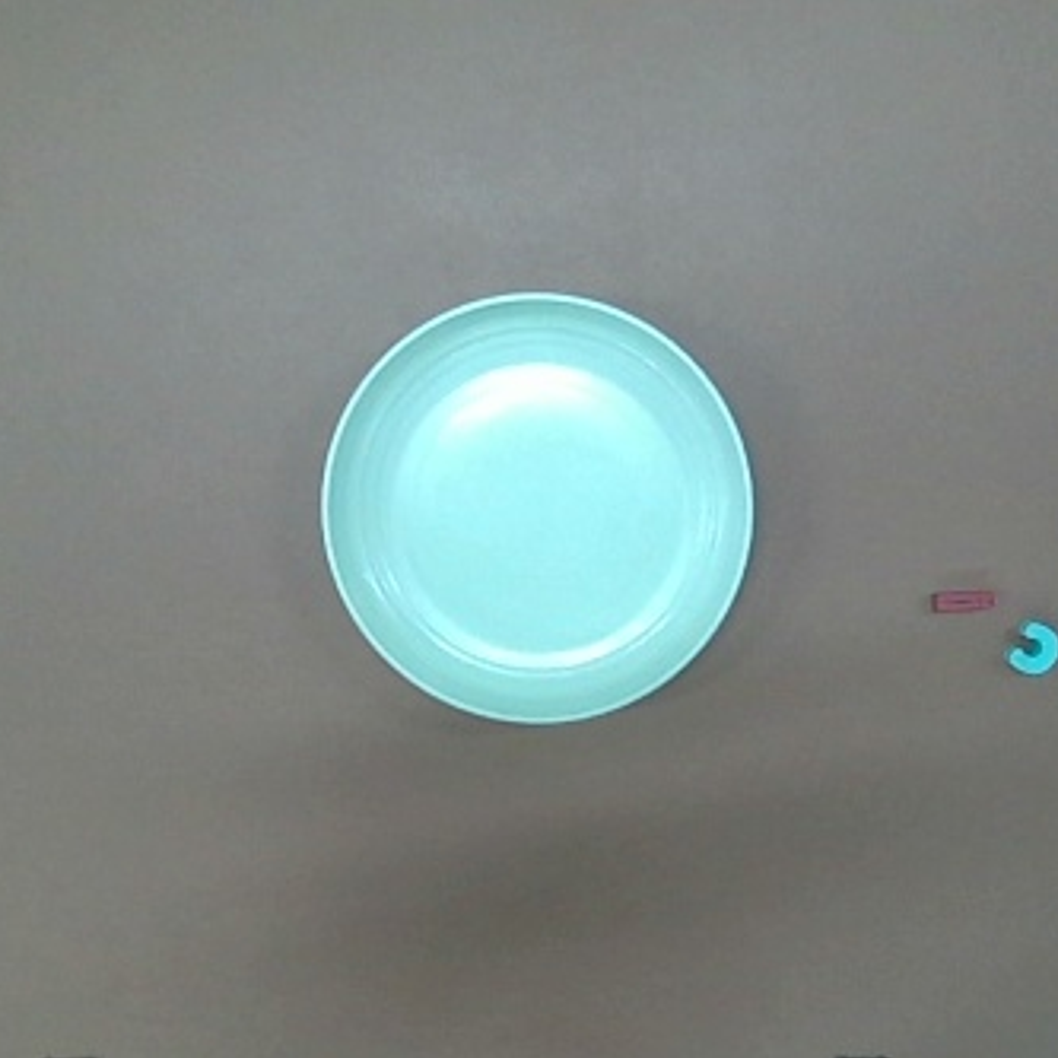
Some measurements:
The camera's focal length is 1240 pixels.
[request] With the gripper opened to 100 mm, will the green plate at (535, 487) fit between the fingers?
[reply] No.
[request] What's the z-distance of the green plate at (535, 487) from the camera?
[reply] 581 mm.
